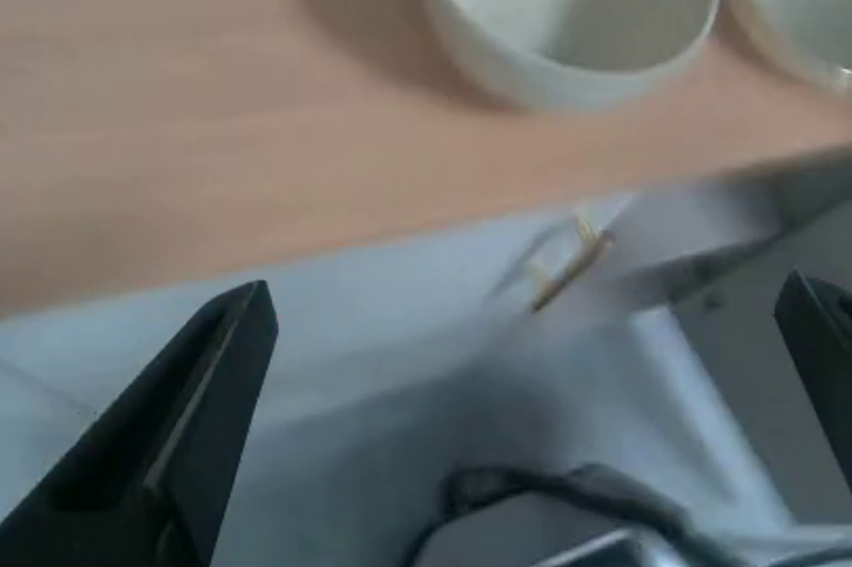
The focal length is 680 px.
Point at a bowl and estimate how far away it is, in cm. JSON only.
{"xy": [572, 21], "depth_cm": 36.4}
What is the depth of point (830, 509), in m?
0.947
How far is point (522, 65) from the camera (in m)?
0.302
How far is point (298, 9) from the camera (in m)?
0.325
